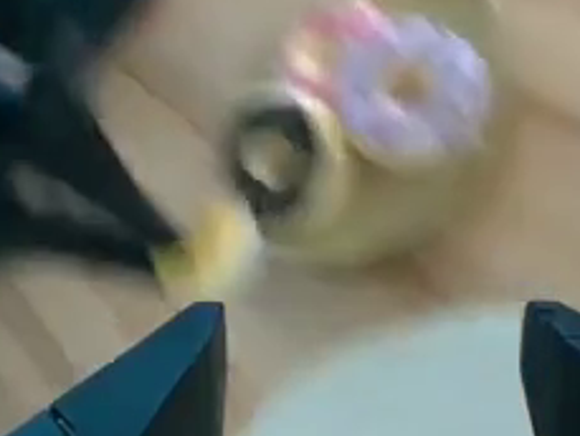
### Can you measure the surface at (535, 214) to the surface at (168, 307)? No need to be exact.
25 cm

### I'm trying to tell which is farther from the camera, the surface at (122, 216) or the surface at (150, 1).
the surface at (150, 1)

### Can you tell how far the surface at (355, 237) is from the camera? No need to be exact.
46 cm

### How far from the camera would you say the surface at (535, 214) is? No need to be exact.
41 cm

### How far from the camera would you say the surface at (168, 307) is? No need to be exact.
54 cm

